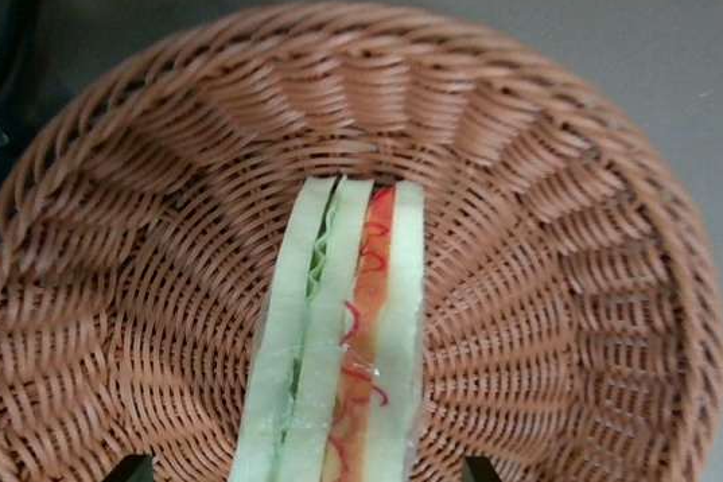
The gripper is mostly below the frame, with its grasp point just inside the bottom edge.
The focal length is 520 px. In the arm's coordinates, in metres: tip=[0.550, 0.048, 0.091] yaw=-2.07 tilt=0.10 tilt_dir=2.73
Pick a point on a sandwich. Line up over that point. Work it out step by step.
Sandwich: pixel (341, 409)
Spot straight below the gripper: (312, 462)
Gap right in the image ≈ 0.010 m
Gap up in the image ≈ 0.020 m
Image right, in the arm's axes = (cos(yaw), sin(yaw)) = (cos(-2.07), sin(-2.07)) = (-0.479, -0.878)
Image up, in the arm's axes = (-sin(yaw), cos(yaw)) = (0.878, -0.479)
Move = gap right × image right + gap up × image up = 0.010 × (-0.479, -0.878) + 0.020 × (0.878, -0.479) = (0.013, -0.018) m
Goal = tip + move = (0.550, 0.048) + (0.013, -0.018) = (0.563, 0.030) m
Length of the move = √(0.013² + (-0.018)²) = 0.022 m
Lined up already (within 0.02 m)? 0.022 ≥ 0.02, so no
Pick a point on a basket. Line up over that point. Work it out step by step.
Basket: pixel (563, 234)
Spot straight below the gripper: (312, 462)
Gap right in the image ≈ 0.103 m
Gap up in the image ≈ 0.060 m
Image right, in the arm's axes = (cos(yaw), sin(yaw)) = (cos(-2.07), sin(-2.07)) = (-0.479, -0.878)
Image up, in the arm's axes = (-sin(yaw), cos(yaw)) = (0.878, -0.479)
Move = gap right × image right + gap up × image up = 0.103 × (-0.479, -0.878) + 0.060 × (0.878, -0.479) = (0.003, -0.119) m
Goal = tip + move = (0.550, 0.048) + (0.003, -0.119) = (0.553, -0.071) m
Length of the move = √(0.003² + (-0.119)²) = 0.119 m
Lined up already (within 0.02 m)? 0.119 ≥ 0.02, so no
